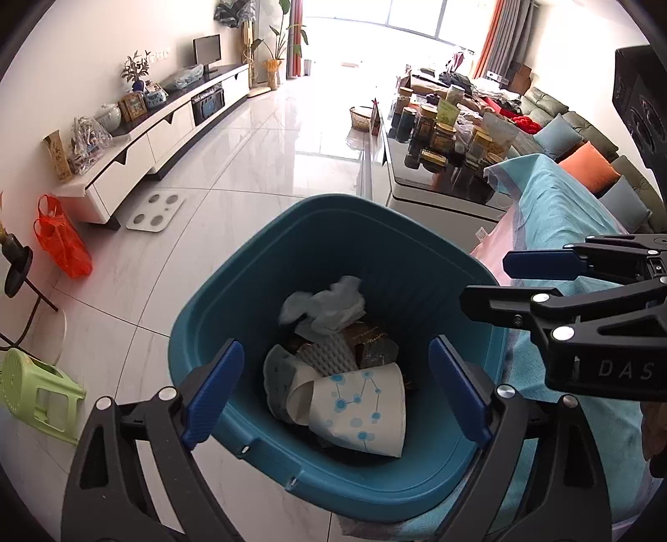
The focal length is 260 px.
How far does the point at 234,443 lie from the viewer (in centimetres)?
9.3

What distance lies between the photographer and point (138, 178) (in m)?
1.047

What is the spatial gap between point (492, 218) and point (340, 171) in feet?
3.111

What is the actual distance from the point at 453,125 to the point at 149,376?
1.490 m

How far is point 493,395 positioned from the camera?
61 millimetres

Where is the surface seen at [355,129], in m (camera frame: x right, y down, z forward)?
(0.158, -1.115, 1.826)

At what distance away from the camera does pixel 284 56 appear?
2282 millimetres

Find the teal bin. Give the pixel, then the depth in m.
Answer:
(333, 267), 0.244 m

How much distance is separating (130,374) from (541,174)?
47.13 inches

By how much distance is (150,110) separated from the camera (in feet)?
3.346

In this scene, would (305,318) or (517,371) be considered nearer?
(517,371)

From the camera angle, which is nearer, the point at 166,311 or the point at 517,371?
the point at 517,371

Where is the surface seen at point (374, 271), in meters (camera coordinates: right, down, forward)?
(0.037, 0.002, 0.240)

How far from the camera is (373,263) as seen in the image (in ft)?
0.772

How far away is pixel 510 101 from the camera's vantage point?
5.911ft

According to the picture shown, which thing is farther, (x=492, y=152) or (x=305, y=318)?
(x=492, y=152)

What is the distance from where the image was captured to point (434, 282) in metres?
0.214

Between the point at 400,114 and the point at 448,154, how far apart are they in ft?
1.276
